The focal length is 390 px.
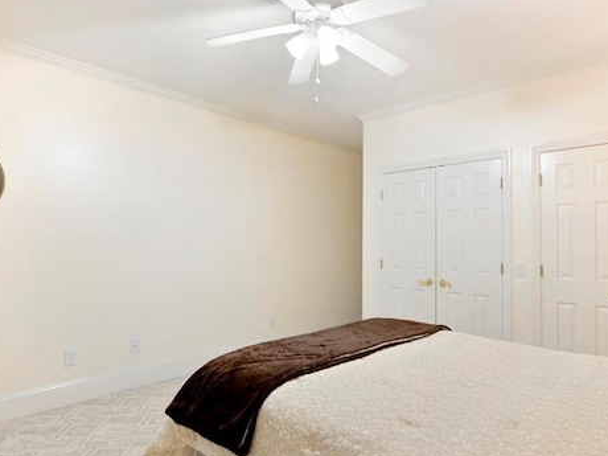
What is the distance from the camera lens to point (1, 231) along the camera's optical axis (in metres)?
2.66

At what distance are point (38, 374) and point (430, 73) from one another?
3640 mm

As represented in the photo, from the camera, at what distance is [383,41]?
101 inches

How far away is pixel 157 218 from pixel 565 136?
3.32m

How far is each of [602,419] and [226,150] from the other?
11.6ft

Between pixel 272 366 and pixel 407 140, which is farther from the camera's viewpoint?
pixel 407 140

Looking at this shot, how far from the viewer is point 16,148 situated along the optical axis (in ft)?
8.98

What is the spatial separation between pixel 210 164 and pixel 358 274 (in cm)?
273

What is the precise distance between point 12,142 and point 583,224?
13.3ft

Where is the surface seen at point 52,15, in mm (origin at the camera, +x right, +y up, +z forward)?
(-1481, 1251, 2350)

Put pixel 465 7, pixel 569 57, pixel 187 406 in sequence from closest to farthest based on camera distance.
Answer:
pixel 187 406, pixel 465 7, pixel 569 57

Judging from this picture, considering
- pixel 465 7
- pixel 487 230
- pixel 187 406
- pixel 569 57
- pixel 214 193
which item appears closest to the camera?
pixel 187 406

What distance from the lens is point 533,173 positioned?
119 inches

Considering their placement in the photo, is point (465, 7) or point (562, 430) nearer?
point (562, 430)

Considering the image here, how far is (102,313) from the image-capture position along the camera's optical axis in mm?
3119

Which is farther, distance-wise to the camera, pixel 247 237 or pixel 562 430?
pixel 247 237

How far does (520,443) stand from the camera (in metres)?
1.07

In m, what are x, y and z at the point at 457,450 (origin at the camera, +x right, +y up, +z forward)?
(0.42, -0.61, 1.05)

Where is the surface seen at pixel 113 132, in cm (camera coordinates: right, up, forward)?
(-155, 77, 321)

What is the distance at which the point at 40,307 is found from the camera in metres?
2.81

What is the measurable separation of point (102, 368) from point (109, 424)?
2.07ft

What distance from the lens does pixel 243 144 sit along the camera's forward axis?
163 inches

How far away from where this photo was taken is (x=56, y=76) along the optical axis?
2.92 meters
